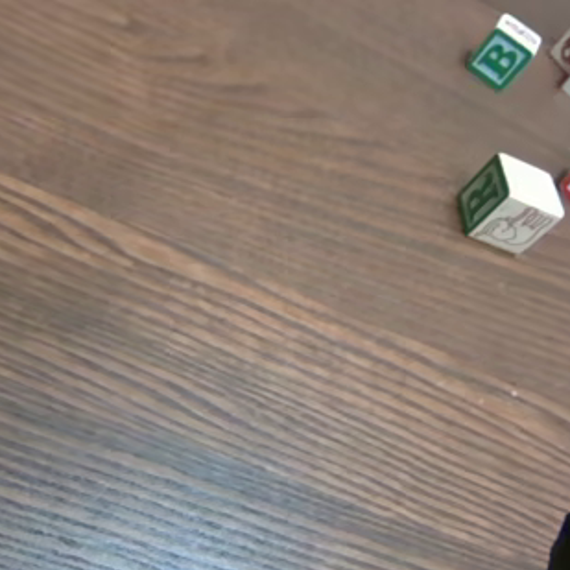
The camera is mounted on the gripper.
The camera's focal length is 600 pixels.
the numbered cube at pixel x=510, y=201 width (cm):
4.0
